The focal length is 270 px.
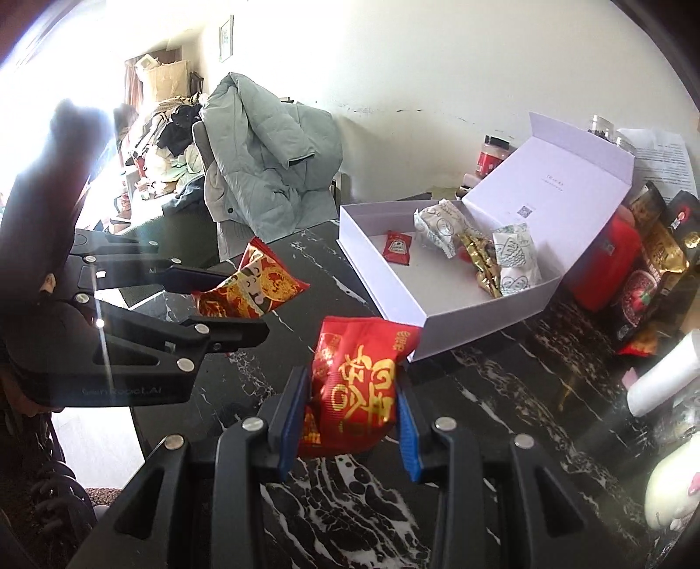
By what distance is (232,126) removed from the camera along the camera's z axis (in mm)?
624

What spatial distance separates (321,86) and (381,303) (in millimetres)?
1009

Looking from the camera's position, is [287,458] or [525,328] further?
[525,328]

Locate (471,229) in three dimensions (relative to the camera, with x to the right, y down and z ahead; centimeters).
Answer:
(17.9, -10.6, 35.0)

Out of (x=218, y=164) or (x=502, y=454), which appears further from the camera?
(x=218, y=164)

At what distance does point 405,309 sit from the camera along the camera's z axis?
0.773ft

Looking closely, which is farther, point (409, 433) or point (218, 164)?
point (218, 164)

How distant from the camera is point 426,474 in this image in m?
0.061

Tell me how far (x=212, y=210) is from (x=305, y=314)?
2.173 ft

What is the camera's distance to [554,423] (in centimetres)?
18.4

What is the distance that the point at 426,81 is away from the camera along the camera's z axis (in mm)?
527

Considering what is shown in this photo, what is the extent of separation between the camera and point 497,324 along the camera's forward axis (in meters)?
0.262

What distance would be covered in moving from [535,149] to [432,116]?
35.3 centimetres

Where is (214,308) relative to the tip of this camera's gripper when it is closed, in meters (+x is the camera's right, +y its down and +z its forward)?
(-0.082, -0.033, 0.019)

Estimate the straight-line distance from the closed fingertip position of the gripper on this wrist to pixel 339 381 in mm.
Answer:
26

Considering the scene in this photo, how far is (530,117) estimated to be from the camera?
0.317 m

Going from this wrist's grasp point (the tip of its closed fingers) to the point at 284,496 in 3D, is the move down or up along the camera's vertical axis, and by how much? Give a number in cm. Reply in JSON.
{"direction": "down", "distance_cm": 10.0}

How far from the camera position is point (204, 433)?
180mm

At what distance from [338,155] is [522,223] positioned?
29.46 inches

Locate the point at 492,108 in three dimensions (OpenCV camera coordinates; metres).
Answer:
(0.344, -0.462, 0.446)

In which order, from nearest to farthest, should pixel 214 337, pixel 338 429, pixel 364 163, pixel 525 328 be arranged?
pixel 338 429 → pixel 214 337 → pixel 525 328 → pixel 364 163

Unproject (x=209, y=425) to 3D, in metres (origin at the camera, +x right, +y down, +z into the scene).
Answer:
(-0.115, 0.102, 0.185)

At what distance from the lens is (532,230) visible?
0.306 metres

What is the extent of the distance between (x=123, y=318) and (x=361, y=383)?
0.338 feet

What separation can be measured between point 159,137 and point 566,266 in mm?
2418

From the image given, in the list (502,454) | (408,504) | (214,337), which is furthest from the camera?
(408,504)

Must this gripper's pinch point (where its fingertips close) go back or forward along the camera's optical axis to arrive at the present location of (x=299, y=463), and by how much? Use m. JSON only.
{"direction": "forward", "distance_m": 0.042}
